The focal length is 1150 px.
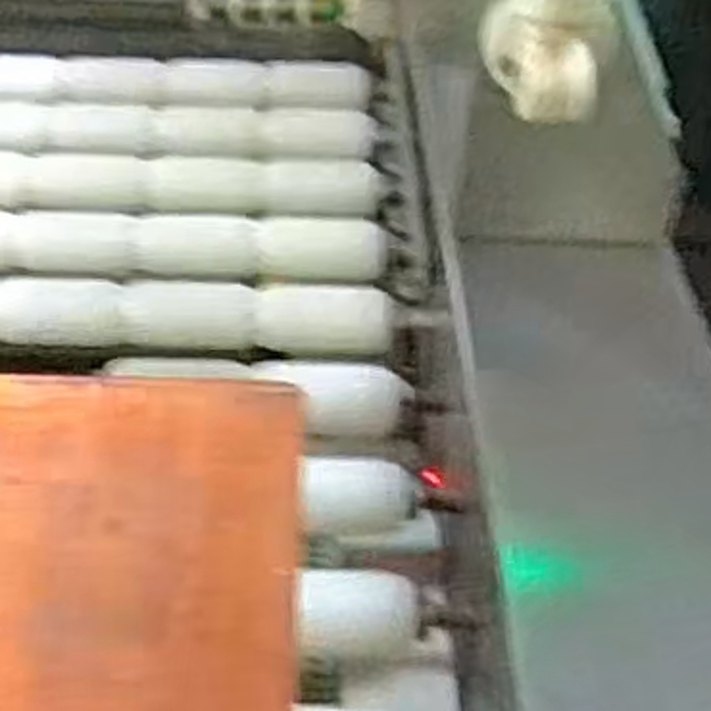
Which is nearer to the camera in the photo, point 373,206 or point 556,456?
point 556,456

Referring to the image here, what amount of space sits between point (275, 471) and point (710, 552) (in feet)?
0.89

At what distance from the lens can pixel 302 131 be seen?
3.115 ft

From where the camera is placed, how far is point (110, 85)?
3.183 ft

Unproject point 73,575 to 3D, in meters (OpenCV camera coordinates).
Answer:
(-0.094, 0.073, 0.376)

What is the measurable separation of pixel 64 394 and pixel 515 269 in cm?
39.0

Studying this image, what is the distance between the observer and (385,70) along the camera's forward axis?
3.246 ft

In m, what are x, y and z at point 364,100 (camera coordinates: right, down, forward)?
(0.006, -0.221, 1.001)

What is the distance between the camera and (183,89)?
96.5cm

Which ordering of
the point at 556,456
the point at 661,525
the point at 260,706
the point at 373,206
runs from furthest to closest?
1. the point at 373,206
2. the point at 556,456
3. the point at 661,525
4. the point at 260,706

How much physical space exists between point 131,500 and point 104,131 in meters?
0.63

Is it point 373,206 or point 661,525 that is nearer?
point 661,525

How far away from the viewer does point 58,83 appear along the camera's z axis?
3.191 ft

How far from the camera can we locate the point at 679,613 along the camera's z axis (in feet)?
1.87

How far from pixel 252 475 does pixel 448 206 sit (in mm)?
402

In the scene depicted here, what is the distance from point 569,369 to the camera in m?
0.66

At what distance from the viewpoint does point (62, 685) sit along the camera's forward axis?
37.9cm

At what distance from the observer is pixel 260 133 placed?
3.107 feet

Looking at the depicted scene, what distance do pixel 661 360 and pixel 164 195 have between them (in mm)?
405

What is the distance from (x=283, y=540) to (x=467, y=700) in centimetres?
31.3

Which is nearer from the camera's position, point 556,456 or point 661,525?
point 661,525

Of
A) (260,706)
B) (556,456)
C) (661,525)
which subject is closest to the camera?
(260,706)

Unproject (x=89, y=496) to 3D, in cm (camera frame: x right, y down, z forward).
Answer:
(-8.8, 4.7, 37.4)
